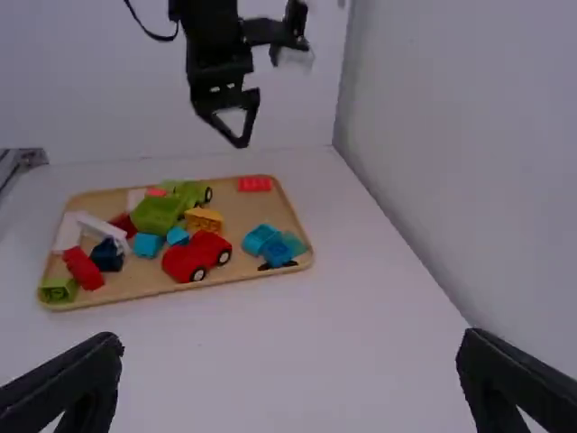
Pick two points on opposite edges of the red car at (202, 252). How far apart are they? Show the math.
True span ≈ 9.2 cm
Edge pixels: (169, 275), (223, 239)
Span in the image = √((223 − 169)² + (275 − 239)²) = 65 px
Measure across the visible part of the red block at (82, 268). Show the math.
True span ≈ 2.9 cm
Edge pixels: (74, 276), (91, 261)
Span in the image = √((91 − 74)² + (276 − 261)²) = 23 px
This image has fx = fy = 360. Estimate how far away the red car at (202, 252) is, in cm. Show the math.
Depth = focal length × true span / span in the image = 360 × 9.2 / 65 = 51.0 cm
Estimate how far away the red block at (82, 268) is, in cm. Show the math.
Depth = focal length × true span / span in the image = 360 × 2.9 / 23 = 45.4 cm
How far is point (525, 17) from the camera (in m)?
0.376
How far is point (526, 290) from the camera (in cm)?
41.0
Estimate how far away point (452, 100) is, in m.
0.495
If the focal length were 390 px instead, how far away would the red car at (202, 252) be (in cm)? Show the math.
Depth = focal length × true span / span in the image = 390 × 9.2 / 65 = 55.2 cm
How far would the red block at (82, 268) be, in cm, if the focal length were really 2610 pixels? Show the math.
Depth = focal length × true span / span in the image = 2610 × 2.9 / 23 = 329.1 cm
